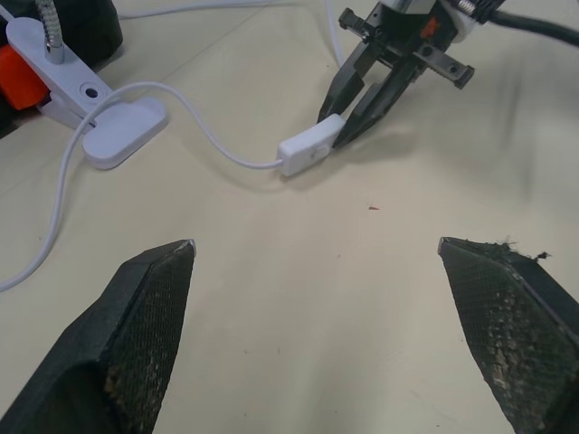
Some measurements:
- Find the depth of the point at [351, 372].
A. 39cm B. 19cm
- B
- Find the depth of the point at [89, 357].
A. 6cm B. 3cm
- A
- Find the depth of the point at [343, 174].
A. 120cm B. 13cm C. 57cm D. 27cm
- D
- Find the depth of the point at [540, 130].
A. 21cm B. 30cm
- B
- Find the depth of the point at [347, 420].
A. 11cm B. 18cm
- B
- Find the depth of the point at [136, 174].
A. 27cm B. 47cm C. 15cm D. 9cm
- A
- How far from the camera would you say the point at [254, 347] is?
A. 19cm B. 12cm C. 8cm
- A
